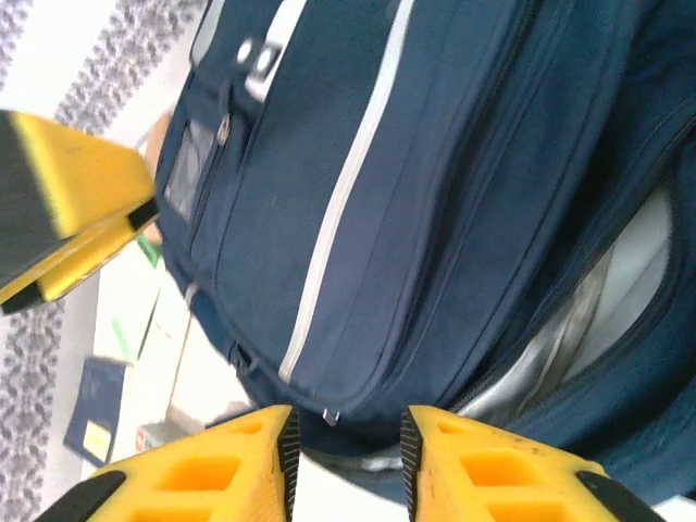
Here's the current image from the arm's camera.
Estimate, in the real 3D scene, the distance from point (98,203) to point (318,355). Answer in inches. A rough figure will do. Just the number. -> 5
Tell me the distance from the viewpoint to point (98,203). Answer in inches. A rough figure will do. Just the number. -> 5
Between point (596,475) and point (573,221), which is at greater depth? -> point (573,221)
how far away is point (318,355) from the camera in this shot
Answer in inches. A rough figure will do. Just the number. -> 8
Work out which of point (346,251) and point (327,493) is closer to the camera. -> point (346,251)
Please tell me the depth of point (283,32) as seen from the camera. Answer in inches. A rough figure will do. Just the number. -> 11
